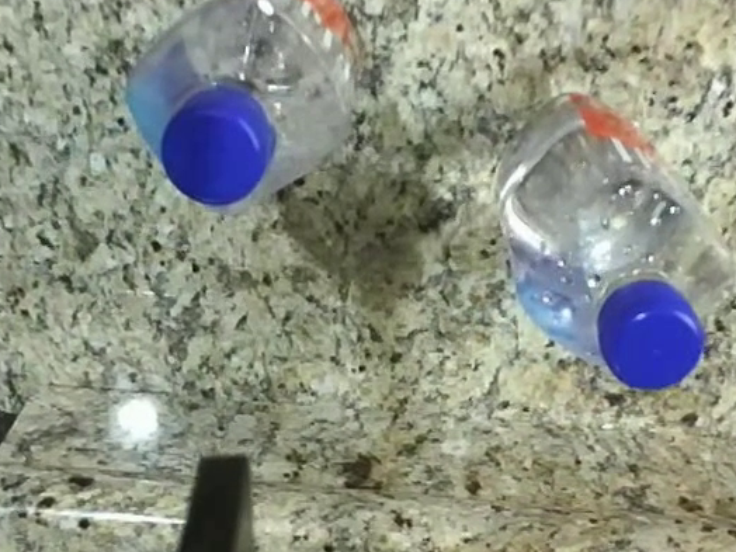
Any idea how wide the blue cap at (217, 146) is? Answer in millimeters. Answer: My estimate is 33 millimeters.
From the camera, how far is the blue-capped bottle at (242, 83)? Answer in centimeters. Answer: Depth: 30.9 centimeters.
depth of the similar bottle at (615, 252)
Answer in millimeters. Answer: Maybe 335 millimeters.
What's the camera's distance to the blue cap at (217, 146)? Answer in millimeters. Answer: About 289 millimeters.
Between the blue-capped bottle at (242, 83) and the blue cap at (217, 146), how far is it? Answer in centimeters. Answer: It comes to 3.2 centimeters.
